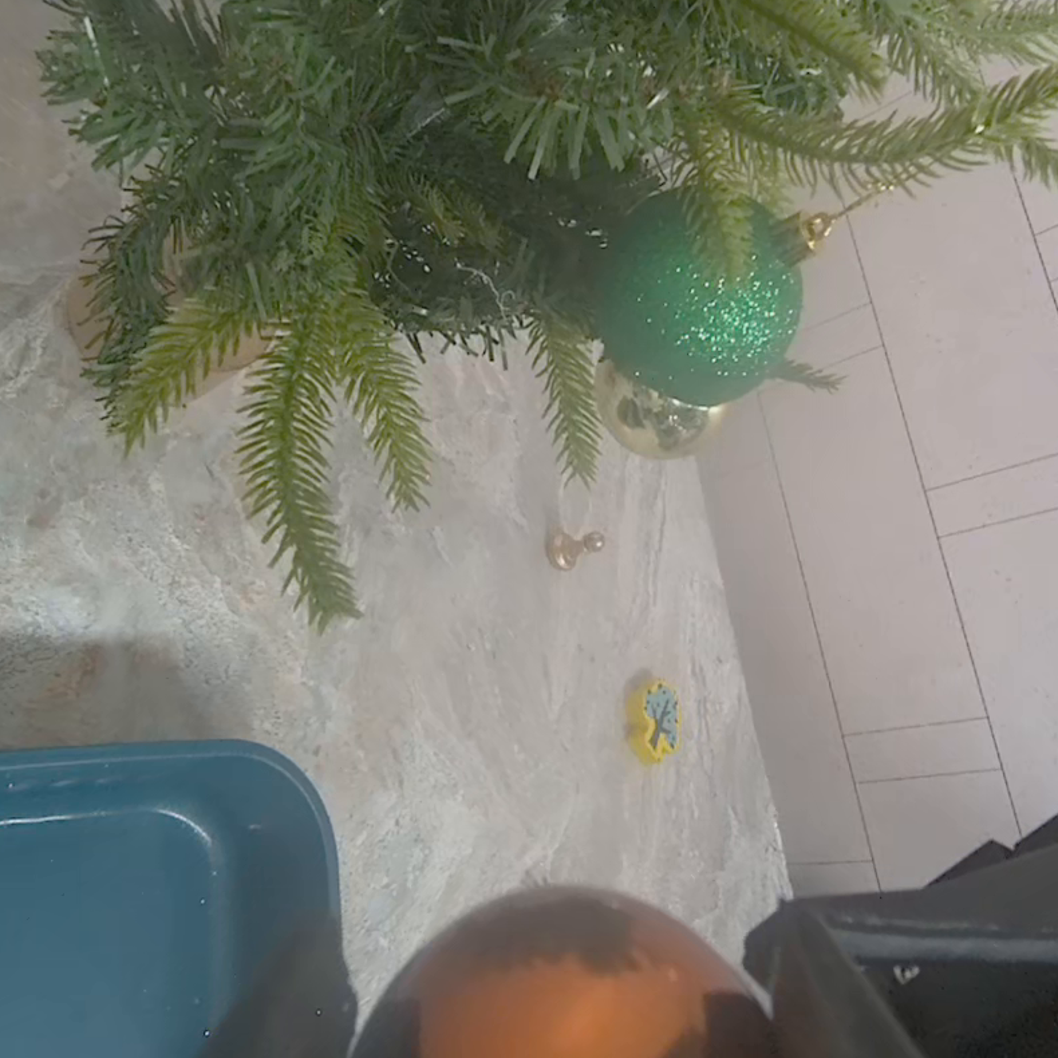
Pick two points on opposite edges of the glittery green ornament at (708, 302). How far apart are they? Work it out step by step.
Actual size ≈ 5.5 cm
Edge pixels: (599, 292), (800, 311)
Size in the image = sqrt((800 - 599)^2 + (311 - 292)^2) = 202 px
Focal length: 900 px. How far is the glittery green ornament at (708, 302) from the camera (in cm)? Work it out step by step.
Depth = focal length * actual size / size in the image = 900 * 5.5 / 202 = 24.5 cm
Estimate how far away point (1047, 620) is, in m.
0.687
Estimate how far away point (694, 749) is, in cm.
67.5
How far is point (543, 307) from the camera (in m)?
0.284
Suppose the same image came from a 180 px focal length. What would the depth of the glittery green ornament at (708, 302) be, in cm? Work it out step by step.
Depth = focal length * actual size / size in the image = 180 * 5.5 / 202 = 4.9 cm
